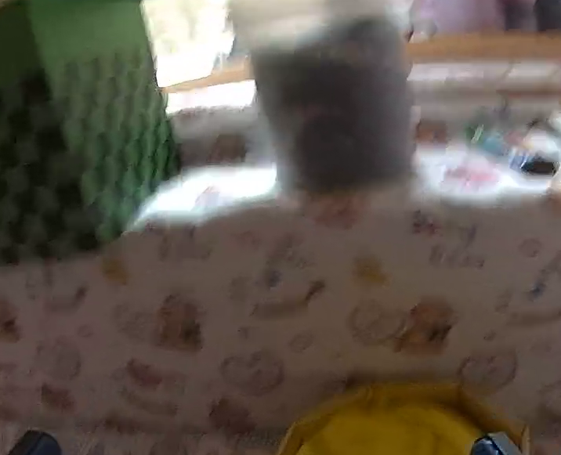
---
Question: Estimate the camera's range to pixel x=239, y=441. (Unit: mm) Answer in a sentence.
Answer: It's about 275 mm away.

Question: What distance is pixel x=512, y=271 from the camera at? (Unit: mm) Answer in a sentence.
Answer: The depth is 209 mm.

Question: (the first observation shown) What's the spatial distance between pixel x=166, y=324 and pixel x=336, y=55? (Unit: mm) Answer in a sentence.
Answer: I get 168 mm.

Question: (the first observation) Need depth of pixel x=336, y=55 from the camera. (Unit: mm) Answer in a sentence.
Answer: That's 211 mm.

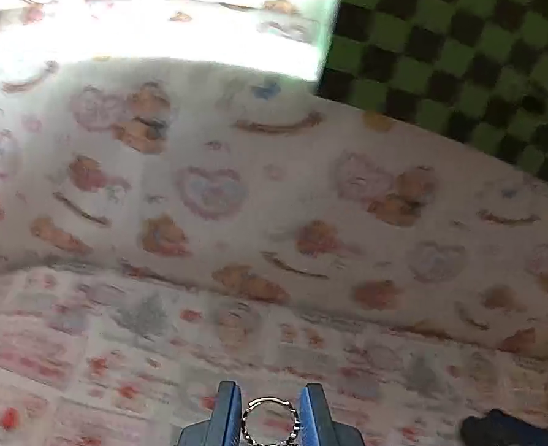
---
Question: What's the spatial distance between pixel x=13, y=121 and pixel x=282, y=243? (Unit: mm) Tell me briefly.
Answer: Around 169 mm.

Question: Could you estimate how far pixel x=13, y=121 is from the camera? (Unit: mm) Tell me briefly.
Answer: Estimated at 169 mm.

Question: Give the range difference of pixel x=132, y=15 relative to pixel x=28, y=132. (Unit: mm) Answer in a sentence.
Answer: Pixel x=132, y=15 is farther by 60 mm.

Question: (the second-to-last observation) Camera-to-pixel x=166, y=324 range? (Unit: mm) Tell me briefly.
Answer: Roughly 259 mm from the viewpoint.

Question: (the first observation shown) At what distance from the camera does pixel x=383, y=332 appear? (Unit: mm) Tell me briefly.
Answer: Roughly 242 mm.

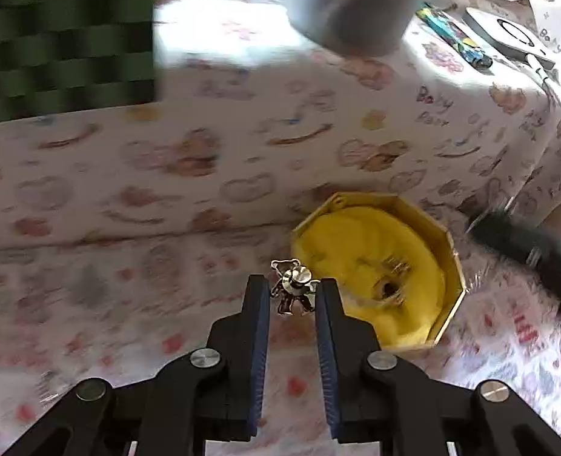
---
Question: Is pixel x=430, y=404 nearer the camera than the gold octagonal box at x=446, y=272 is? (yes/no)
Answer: yes

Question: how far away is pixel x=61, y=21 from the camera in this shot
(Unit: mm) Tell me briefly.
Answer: Looks like 96 mm.

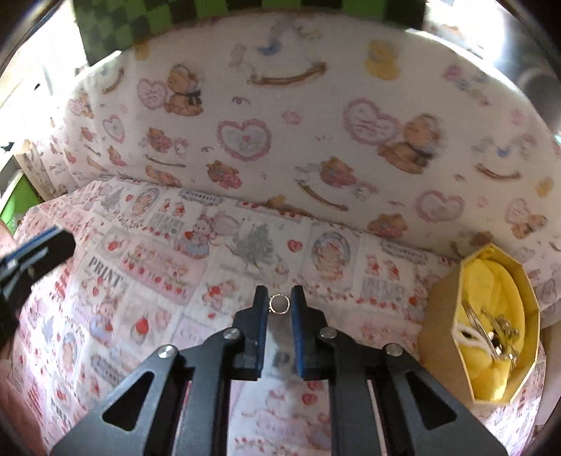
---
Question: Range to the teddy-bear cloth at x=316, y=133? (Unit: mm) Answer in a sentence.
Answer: It's roughly 105 mm from the lens.

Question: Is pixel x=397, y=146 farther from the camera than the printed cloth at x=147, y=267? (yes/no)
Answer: no

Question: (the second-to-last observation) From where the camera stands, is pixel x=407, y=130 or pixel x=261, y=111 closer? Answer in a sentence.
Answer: That's pixel x=261, y=111.

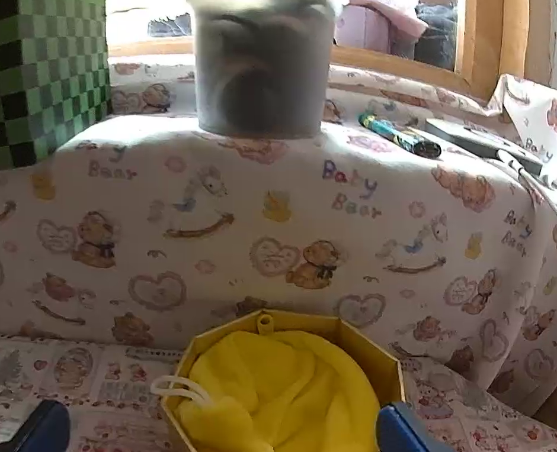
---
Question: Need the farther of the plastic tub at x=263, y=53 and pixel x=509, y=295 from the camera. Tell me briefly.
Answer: Pixel x=509, y=295, by depth.

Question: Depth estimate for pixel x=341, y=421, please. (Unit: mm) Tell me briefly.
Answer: Somewhere near 166 mm.

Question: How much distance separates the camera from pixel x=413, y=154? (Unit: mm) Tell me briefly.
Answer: Roughly 211 mm from the viewpoint.

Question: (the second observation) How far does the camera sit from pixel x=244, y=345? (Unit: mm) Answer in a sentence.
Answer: The camera is 205 mm from pixel x=244, y=345.

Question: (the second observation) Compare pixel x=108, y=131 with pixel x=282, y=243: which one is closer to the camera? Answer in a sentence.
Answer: The closer one is pixel x=108, y=131.

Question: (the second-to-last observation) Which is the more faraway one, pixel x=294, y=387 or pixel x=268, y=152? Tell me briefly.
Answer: Pixel x=268, y=152.

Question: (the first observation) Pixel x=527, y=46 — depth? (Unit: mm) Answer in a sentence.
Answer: Pixel x=527, y=46 sits about 317 mm away.

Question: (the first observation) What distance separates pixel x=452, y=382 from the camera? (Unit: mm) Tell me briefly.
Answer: About 247 mm.

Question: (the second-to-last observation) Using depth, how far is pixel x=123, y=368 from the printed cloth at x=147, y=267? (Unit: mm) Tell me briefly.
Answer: roughly 81 mm

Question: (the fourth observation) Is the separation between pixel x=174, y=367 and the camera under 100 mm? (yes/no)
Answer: yes

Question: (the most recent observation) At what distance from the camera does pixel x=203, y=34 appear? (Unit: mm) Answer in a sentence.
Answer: Its depth is about 183 mm.

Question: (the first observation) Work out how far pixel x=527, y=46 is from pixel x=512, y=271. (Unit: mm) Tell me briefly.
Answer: Approximately 210 mm.

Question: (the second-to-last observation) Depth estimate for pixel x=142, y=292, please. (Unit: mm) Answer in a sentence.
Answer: That's 130 mm.

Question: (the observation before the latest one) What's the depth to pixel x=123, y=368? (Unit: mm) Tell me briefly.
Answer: 98 mm.

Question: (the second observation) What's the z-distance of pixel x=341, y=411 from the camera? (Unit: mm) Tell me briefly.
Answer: About 181 mm.

